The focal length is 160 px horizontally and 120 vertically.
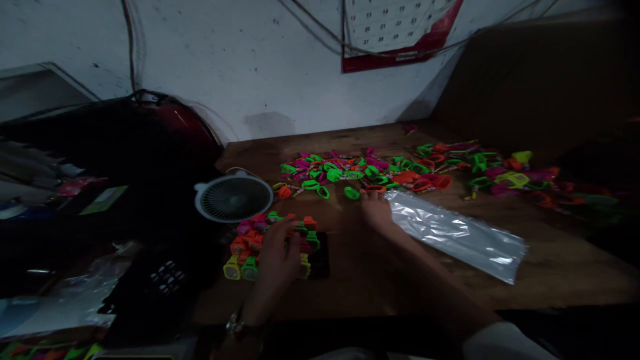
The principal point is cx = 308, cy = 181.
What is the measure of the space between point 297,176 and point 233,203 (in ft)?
0.80

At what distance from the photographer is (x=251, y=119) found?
798 mm

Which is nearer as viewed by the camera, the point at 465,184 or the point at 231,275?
the point at 231,275

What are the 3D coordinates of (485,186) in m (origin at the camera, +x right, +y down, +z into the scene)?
(0.514, 0.020, 0.458)

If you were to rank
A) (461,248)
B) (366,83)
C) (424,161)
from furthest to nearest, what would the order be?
(366,83), (424,161), (461,248)

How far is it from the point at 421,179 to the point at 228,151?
2.931ft

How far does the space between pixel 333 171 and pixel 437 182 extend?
12.11 inches

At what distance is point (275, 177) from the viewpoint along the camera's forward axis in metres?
0.64

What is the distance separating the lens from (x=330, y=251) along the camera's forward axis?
0.38 meters

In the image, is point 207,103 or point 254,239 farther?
point 207,103

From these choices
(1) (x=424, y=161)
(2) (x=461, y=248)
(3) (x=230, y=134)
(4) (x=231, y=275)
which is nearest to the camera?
(4) (x=231, y=275)

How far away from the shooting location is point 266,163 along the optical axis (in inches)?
28.43

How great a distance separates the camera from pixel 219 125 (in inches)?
32.56

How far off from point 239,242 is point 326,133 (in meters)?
0.78

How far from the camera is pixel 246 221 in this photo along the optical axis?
0.35 m

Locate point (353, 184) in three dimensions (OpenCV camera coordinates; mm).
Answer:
(151, 14, 536)

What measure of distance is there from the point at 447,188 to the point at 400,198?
0.530 ft

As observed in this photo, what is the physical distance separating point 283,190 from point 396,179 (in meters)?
0.36

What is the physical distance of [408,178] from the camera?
49.0 cm

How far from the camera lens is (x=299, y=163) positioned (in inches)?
24.31

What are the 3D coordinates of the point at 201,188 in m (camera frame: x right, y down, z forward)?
(-0.255, 0.022, 0.376)

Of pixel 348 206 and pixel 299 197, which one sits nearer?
pixel 348 206

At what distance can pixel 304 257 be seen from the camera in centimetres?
28.1
